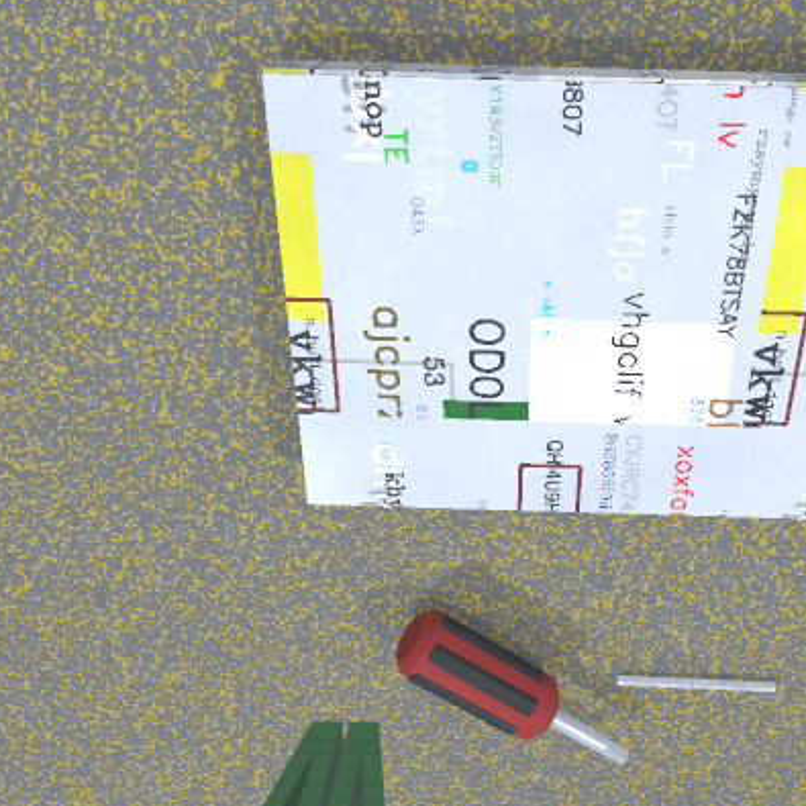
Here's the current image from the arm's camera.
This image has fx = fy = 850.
How far left or right of the fingertips is the driver bit at pixel (x=696, y=682)? No need to be exact. right 8 cm
How far to the side of the end effector does the book at pixel (x=629, y=282) lie? No need to be exact. right 4 cm
Determine how far the end effector tips are from the screwdriver at pixel (x=490, y=682). No need to be exact. 19 cm
By how much should the gripper move forward to bring its tips level with the book at pixel (x=629, y=282)? No need to be exact. 14 cm
How far in the gripper's pointing direction does the driver bit at pixel (x=696, y=682) lie beyond the fingertips? No need to be exact. 16 cm
How far is point (x=60, y=456) from the end of the gripper fingers? No need to be exact. 21 cm
Work out how far left or right point (x=280, y=98) is from the claw. No need to be exact. left 4 cm
How far in front of the end effector tip, along its axis, is point (x=280, y=98)? No need to be exact. 14 cm
